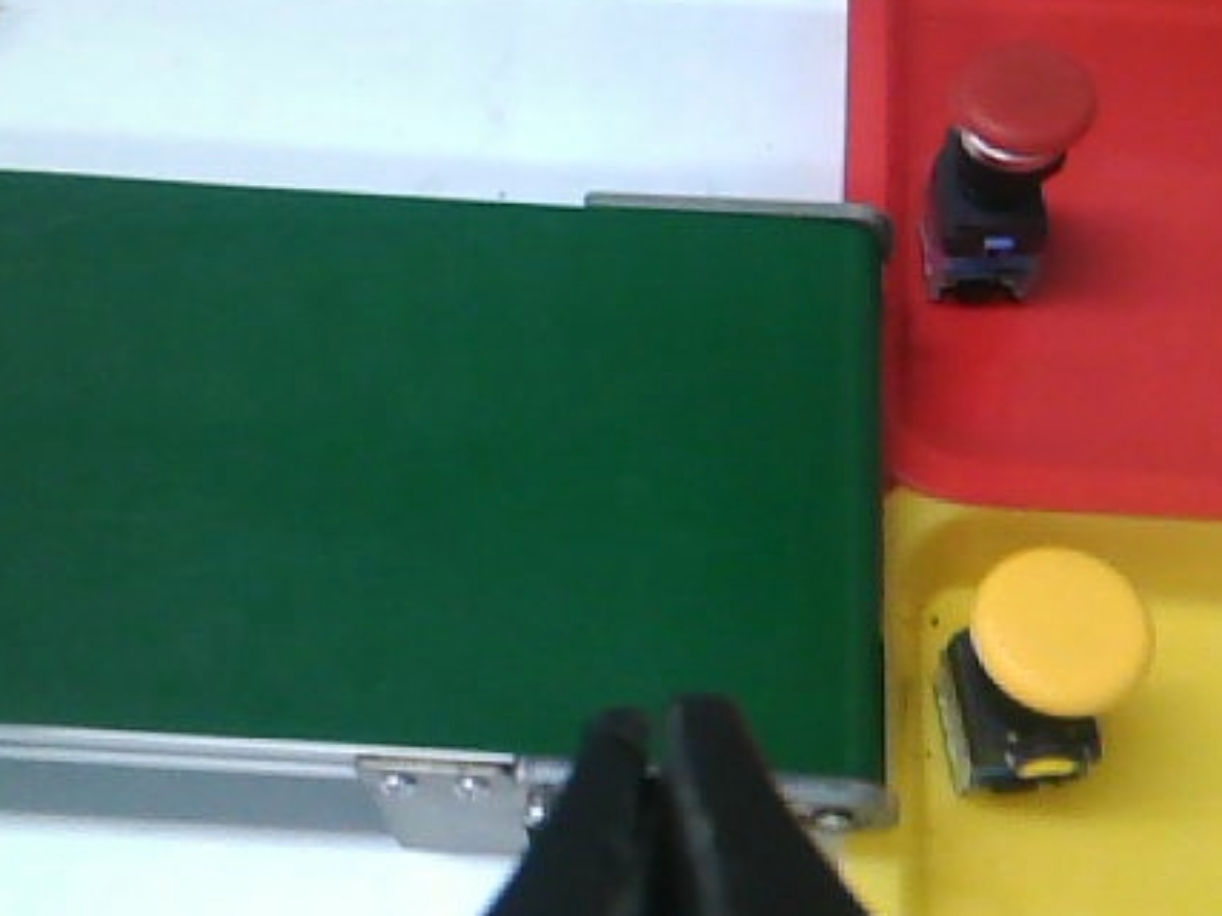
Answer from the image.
To grasp the yellow button at x=1057, y=619, what opening width is needed, in cm? Format: JSON
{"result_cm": 3.6}
Which is the more distant of the red button at x=1020, y=93 and the yellow button at x=1057, y=619? Format: JSON
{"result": "red button"}
Not the length, the width: how wide is the red button at x=1020, y=93, in cm? Format: JSON
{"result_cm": 3.6}
how far is it the yellow button at x=1057, y=619 to the red button at x=1020, y=93
Measure in cm. Format: JSON
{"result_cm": 14.9}
